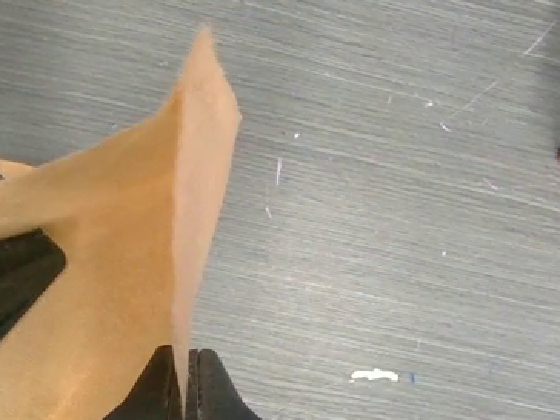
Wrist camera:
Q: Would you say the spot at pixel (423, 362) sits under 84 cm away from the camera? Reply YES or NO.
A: YES
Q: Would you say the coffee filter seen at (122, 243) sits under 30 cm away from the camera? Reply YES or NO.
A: YES
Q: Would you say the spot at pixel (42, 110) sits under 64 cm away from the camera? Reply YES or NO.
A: YES
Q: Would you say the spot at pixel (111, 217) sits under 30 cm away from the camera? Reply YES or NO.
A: YES
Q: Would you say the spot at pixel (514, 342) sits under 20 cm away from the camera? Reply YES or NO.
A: NO
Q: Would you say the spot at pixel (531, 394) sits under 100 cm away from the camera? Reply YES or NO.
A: YES
